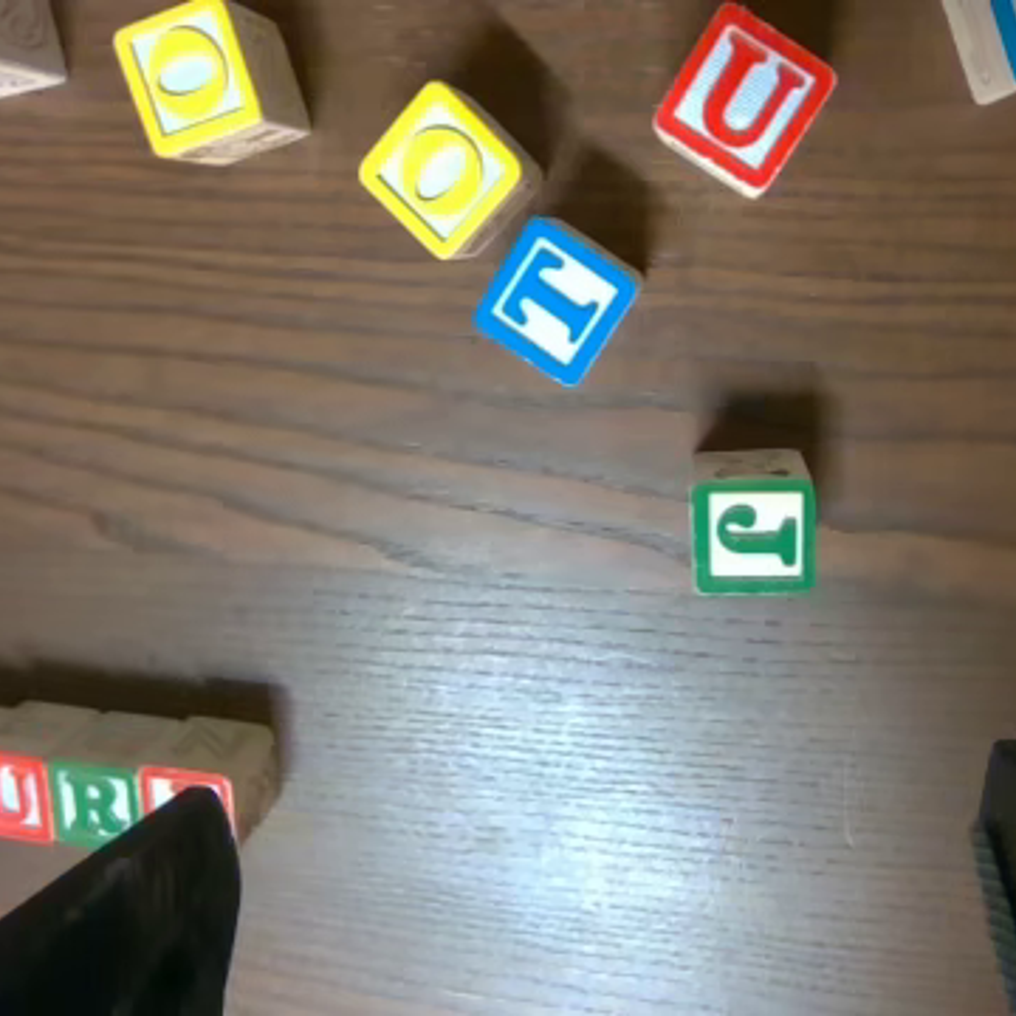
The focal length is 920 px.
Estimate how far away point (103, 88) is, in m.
0.248
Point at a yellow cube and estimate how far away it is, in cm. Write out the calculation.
Position in the image: (204, 55)
Edges: (138, 107), (287, 55)
Apparent span = √((287 - 138)² + (107 - 55)²) = 158 px
Physical span ≈ 3.9 cm
Depth = focal length × physical span / apparent span = 920 × 3.9 / 158 = 22.7 cm
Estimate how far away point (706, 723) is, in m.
0.277
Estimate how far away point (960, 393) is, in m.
0.240
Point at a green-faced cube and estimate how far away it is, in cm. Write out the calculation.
Position in the image: (749, 484)
Edges: (692, 522), (814, 522)
Apparent span = 814 - 692 = 122 px
Physical span ≈ 3.0 cm
Depth = focal length × physical span / apparent span = 920 × 3.0 / 122 = 22.6 cm
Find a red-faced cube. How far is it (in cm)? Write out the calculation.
Position in the image: (749, 88)
Edges: (687, 65), (800, 139)
Apparent span = √((800 - 687)² + (139 - 65)²) = 135 px
Physical span ≈ 3.0 cm
Depth = focal length × physical span / apparent span = 920 × 3.0 / 135 = 20.4 cm
